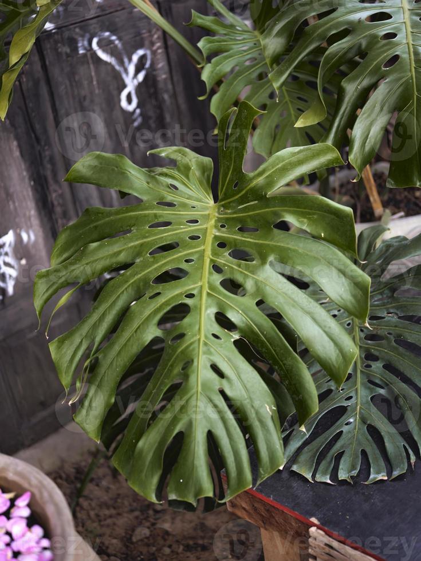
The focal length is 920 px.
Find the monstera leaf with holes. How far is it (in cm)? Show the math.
Pixel: (206, 308)
Opposite edges: (157, 500), (249, 105)
Apparent span = sqrt((249 - 157)^2 + (500 - 105)^2) = 406 px
Real span ≈ 57.0 cm
Distance = focal length * real span / apparent span = 920 * 57.0 / 406 = 129.2 cm
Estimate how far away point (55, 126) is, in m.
1.831
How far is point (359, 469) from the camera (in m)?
1.355
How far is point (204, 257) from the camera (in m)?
1.334
